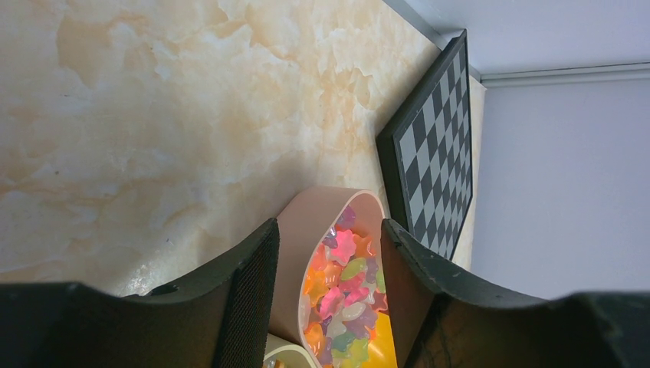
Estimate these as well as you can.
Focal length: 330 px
Query: What's the z-distance of the surface at (269,116) from the camera? [mm] Roughly is fine. Digits only.
Result: 186
Query: Hey, which is nearer the camera, the surface at (189,228) or the surface at (448,283)?
Result: surface at (448,283)
Query: If you stretched a string from the surface at (508,133) straight to the surface at (230,121), how long would it be? [mm] Roughly is fine. Digits only.
Result: 844
Query: Say which is nearer to the lens: the surface at (441,44) or the surface at (334,215).
Result: surface at (334,215)
Query: Tell me the distance from the viewpoint to the surface at (508,133). [mm] Roughly is fine. Digits only.
Result: 835
